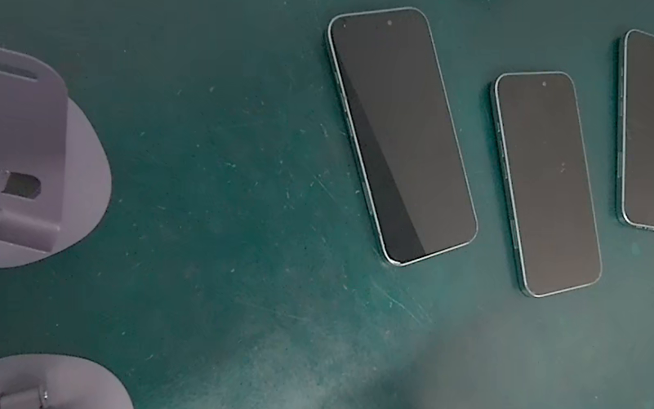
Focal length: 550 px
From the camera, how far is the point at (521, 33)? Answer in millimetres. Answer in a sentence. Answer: The point at (521, 33) has a depth from the camera of 393 millimetres.
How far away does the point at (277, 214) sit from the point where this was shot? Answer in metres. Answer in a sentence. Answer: Seen from the camera, the point at (277, 214) lies at a depth of 0.318 metres.
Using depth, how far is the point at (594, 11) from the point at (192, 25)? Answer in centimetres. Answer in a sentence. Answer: The distance of the point at (594, 11) from the point at (192, 25) is about 30.2 centimetres.
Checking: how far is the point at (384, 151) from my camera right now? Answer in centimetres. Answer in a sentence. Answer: Looking through the camera, the point at (384, 151) is about 34.1 centimetres away.
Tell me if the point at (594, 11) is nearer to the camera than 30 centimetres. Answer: no
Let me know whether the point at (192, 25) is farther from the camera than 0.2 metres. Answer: yes
